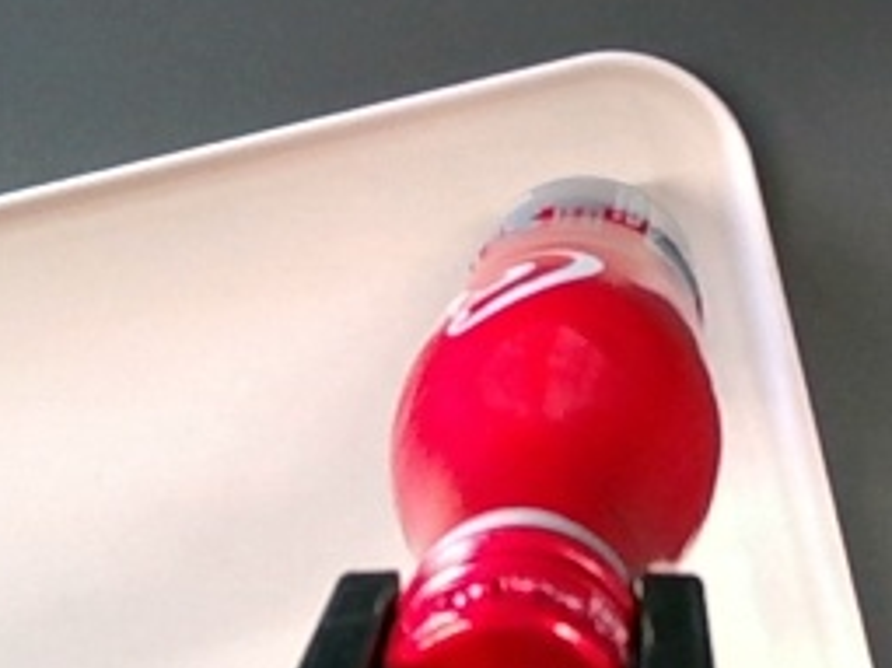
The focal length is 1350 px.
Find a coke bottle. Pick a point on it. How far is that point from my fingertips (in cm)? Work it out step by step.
Where the fingertips would meet: at (501, 650), depth ≈ 15.5 cm
Coke bottle: at (557, 403), depth ≈ 18.0 cm
Forward = object depth − fingertip depth = 18.0 − 15.5 = 2.5 cm
Right of the fingertips ≈ 0.6 cm
Down from the fingertips ≈ -2.4 cm
Straight-line distance = √(forward² + right² + down²) = √(2.5² + 0.6² + (-2.4)²) = 3.5 cm
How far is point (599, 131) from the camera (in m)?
0.338
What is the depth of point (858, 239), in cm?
34.0
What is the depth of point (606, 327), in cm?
19.2
